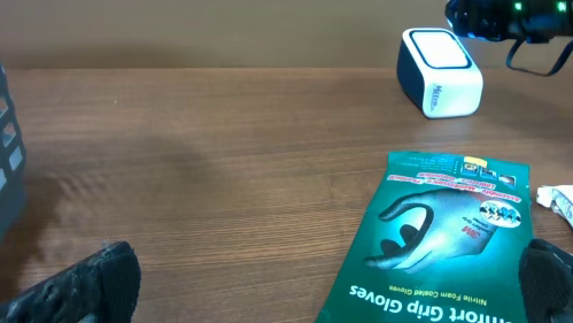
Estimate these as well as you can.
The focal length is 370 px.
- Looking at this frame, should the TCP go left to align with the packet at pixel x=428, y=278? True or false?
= false
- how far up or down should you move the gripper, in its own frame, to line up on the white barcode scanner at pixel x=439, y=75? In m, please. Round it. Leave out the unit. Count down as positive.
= 0.08
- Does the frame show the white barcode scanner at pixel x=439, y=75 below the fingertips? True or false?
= false
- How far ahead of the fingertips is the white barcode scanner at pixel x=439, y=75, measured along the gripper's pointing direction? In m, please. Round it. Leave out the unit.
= 0.39
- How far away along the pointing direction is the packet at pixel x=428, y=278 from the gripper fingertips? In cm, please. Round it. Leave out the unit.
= 12
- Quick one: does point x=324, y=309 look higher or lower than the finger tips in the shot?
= lower
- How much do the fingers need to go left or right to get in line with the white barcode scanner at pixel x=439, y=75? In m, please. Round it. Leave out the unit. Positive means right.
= 0.14
